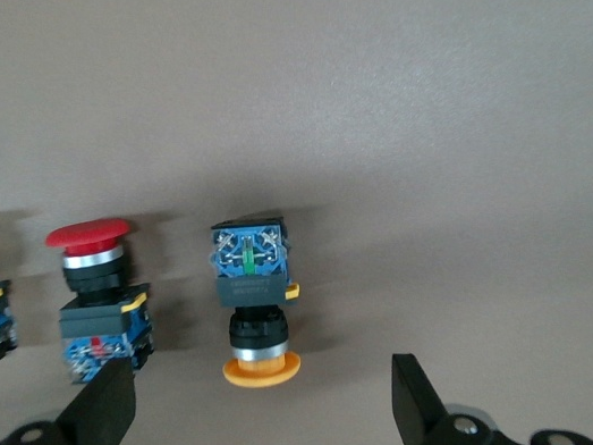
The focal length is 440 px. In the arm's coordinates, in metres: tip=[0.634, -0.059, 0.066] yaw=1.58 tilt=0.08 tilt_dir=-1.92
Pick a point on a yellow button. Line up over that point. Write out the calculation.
Yellow button: at (253, 297)
Spot straight below the gripper: (277, 314)
Error right in the image ≈ -0.011 m
Error up in the image ≈ 0.009 m
Image right, in the arm's axes = (cos(yaw), sin(yaw)) = (cos(1.58), sin(1.58)) = (-0.009, 1.000)
Image up, in the arm's axes = (-sin(yaw), cos(yaw)) = (-1.000, -0.009)
Move = error right * image right + error up * image up = -0.011 * (-0.009, 1.000) + 0.009 * (-1.000, -0.009) = (-0.009, -0.011) m
Target = tip + move = (0.634, -0.059) + (-0.009, -0.011) = (0.625, -0.070) m
Length of the move = sqrt((-0.009)^2 + (-0.011)^2) = 0.014 m
Already lined up (within 0.02 m)? 0.014 < 0.02, so yes
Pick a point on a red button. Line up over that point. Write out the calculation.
Red button: at (98, 297)
Spot straight below the gripper: (277, 314)
Error right in the image ≈ -0.092 m
Error up in the image ≈ 0.007 m
Image right, in the arm's axes = (cos(yaw), sin(yaw)) = (cos(1.58), sin(1.58)) = (-0.009, 1.000)
Image up, in the arm's axes = (-sin(yaw), cos(yaw)) = (-1.000, -0.009)
Move = error right * image right + error up * image up = -0.092 * (-0.009, 1.000) + 0.007 * (-1.000, -0.009) = (-0.006, -0.092) m
Target = tip + move = (0.634, -0.059) + (-0.006, -0.092) = (0.628, -0.151) m
Length of the move = sqrt((-0.006)^2 + (-0.092)^2) = 0.092 m
Already lined up (within 0.02 m)? 0.092 >= 0.02, so no
